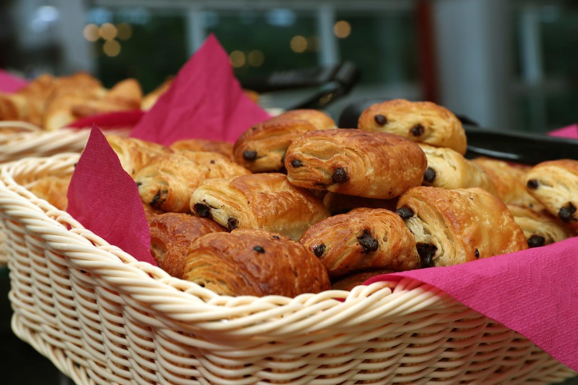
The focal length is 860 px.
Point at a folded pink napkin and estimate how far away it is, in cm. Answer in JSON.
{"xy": [201, 102], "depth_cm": 76.6}
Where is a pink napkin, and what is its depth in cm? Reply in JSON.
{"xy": [108, 199], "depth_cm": 51.6}
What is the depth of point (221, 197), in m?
0.518
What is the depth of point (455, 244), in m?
0.505
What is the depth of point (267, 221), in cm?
51.2
